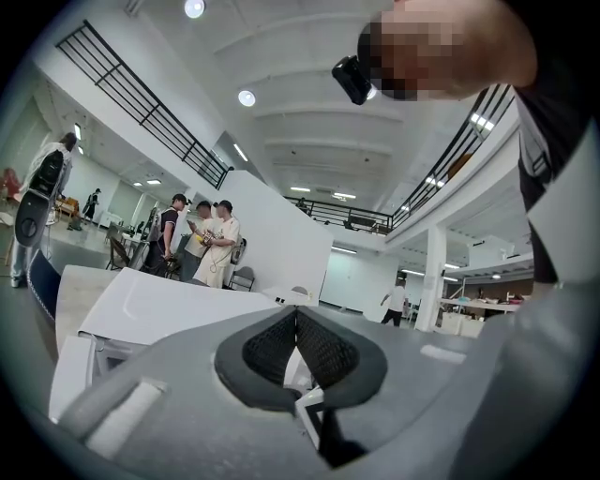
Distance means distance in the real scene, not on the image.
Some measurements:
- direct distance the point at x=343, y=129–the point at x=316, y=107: 1.15 meters.
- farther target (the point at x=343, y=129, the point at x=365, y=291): The point at x=365, y=291.
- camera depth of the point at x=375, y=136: 3.75 meters.
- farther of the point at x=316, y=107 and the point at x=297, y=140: The point at x=297, y=140.
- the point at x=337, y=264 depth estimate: 5.00 meters.
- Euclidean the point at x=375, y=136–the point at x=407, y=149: 1.13 meters.
